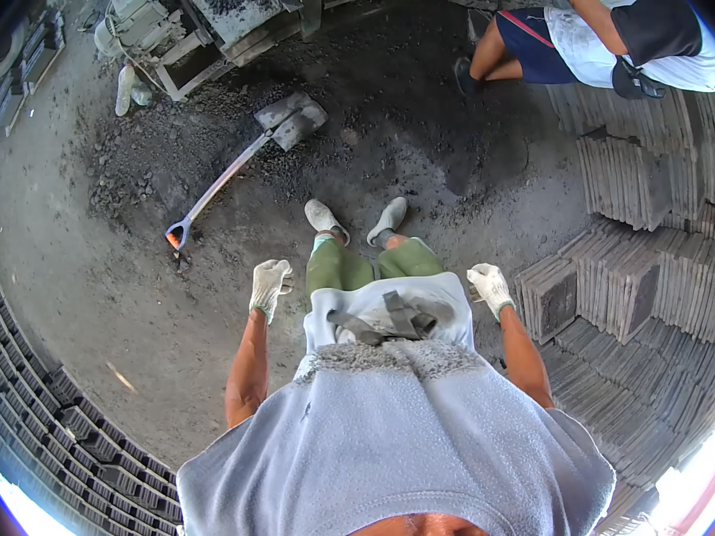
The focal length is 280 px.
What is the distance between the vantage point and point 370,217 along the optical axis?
122.6 centimetres

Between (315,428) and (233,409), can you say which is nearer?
(315,428)

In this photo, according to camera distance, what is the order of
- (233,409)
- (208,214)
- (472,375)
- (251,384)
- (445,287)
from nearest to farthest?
(472,375), (233,409), (251,384), (445,287), (208,214)

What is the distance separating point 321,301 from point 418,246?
1.152 feet

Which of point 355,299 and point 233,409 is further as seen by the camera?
point 355,299

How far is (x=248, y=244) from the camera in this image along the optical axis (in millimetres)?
1208

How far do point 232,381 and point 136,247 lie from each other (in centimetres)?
120.6

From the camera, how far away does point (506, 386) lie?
0.235 m

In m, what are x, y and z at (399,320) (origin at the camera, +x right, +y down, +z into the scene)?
(0.057, 0.071, 0.366)

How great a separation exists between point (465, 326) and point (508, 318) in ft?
0.512

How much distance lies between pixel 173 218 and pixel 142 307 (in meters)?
0.550

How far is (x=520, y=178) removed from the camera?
122.0 cm

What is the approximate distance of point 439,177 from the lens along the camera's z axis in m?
1.217

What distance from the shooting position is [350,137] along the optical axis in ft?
3.623

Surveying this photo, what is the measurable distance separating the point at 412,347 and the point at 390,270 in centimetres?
34.8

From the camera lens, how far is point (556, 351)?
127.6 centimetres

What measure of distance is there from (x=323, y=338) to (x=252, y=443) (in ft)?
0.809

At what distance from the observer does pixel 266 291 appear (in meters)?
0.528

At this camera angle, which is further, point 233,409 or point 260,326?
point 260,326

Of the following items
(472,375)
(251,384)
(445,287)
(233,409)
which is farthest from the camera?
(445,287)

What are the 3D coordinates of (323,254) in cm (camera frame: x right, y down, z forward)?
(-8.2, -3.3, 66.2)

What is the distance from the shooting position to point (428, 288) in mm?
449

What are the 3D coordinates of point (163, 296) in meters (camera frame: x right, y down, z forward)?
(-1.021, 0.145, 1.178)
